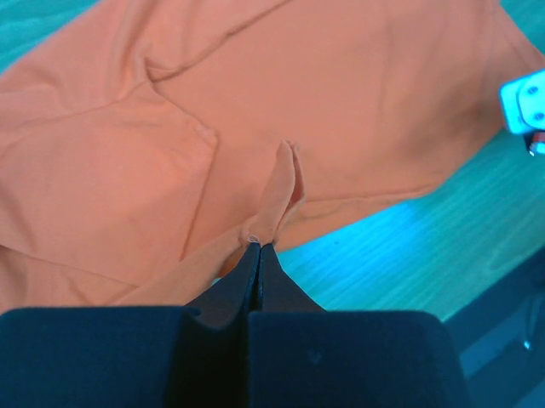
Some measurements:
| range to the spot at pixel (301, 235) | 32.8 cm. |
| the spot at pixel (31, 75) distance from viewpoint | 28.2 cm. |
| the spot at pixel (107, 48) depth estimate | 29.3 cm. |
